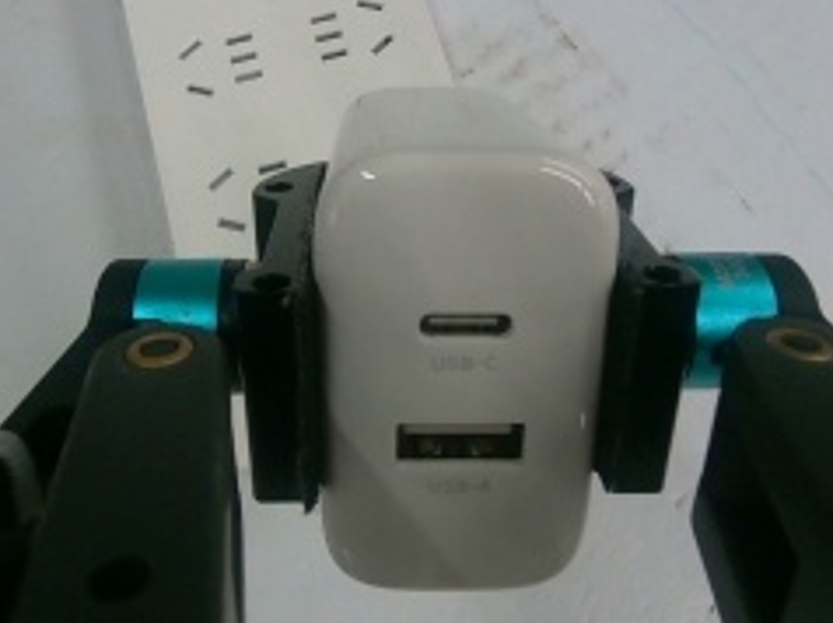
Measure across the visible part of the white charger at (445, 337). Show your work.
Physical size ~ 3.2 cm
Edge pixels: (327, 337), (603, 337)
Apparent size = 603 - 327 = 276 px
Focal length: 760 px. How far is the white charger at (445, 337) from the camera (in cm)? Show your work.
Distance from the camera = focal length * physical size / apparent size = 760 * 3.2 / 276 = 8.8 cm
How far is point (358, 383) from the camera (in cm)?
8.9
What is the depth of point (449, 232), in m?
0.082
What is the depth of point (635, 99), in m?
0.246
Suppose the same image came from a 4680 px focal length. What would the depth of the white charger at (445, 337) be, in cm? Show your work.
Distance from the camera = focal length * physical size / apparent size = 4680 * 3.2 / 276 = 54.3 cm
